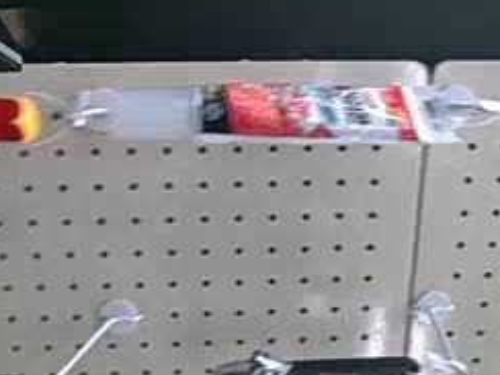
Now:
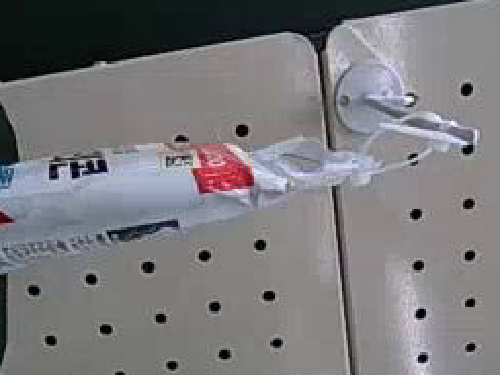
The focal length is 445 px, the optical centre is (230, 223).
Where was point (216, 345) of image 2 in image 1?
[334, 241]
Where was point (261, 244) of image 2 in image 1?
[374, 182]
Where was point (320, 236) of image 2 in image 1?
[410, 183]
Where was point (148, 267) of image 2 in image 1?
[306, 184]
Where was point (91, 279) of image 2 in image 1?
[270, 185]
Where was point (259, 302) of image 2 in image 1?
[366, 218]
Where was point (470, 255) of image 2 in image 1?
[496, 212]
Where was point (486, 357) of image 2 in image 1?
[496, 284]
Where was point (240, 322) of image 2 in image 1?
[352, 229]
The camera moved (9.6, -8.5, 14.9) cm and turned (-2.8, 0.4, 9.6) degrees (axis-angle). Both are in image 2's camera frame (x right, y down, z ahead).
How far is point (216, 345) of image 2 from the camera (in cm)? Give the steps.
Match in image 1: (334, 241)
Lens distortion: small
Without the rotation = (334, 241) rotated by (2.8, -0.4, -9.6) degrees = (330, 202)
Disparity in y = 202 − 345 = -143 px
Pixels from centre = 202 − 223 = -21 px
Depth = (focal length × move down − pixels from centre × move ahead) / disparity = (445 × (-8.5) − (-21) × 14.9) / (-143) = (-3782.5 − (-312.9)) / (-143) = -3469.6 / (-143) = 24.3 cm
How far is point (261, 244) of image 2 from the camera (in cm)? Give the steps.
Match in image 1: (374, 182)
Lens distortion: small
Without the rotation = (374, 182) rotated by (2.8, -0.4, -9.6) degrees = (361, 137)
Disparity in y = 137 − 244 = -107 px
Pixels from centre = 137 − 223 = -86 px
Depth = (focal length × move down − pixels from centre × move ahead) / disparity = (445 × (-8.5) − (-86) × 14.9) / (-107) = (-3782.5 − (-1281.4)) / (-107) = -2501.1 / (-107) = 23.4 cm
